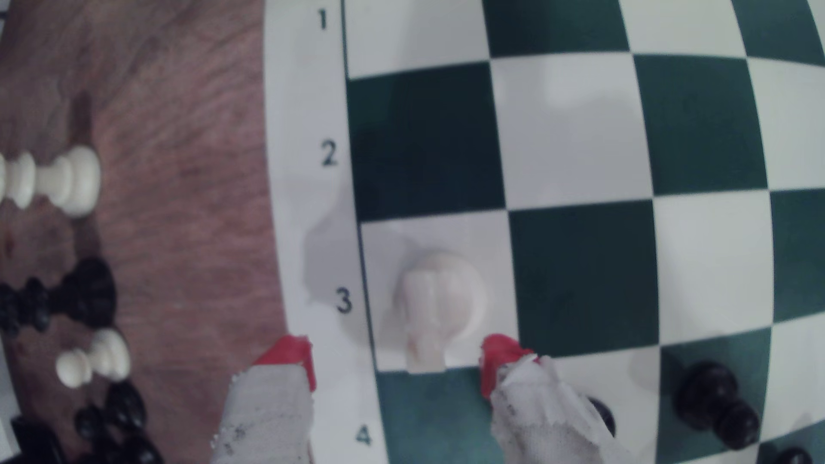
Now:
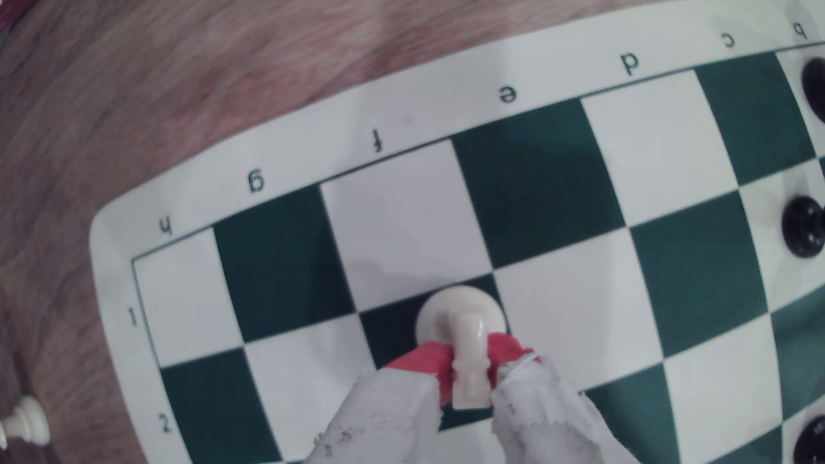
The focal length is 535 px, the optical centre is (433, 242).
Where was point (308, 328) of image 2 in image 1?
[578, 59]
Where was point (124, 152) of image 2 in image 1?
out of view
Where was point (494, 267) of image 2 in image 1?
[747, 57]
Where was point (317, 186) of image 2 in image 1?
out of view
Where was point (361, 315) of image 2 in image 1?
[636, 59]
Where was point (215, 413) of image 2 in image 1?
[425, 140]
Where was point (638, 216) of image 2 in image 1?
out of view
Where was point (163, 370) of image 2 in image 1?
[354, 85]
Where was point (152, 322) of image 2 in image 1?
[356, 29]
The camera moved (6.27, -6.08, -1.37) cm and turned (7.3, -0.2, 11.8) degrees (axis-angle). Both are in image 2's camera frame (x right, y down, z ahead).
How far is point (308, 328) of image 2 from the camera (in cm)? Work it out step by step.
Same point in image 1: (578, 59)
Lens distortion: too large to triangulate
Depth: about 14.1 cm
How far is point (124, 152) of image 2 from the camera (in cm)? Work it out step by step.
Same point in image 1: out of view, so can't triangulate
Depth: about 15.6 cm
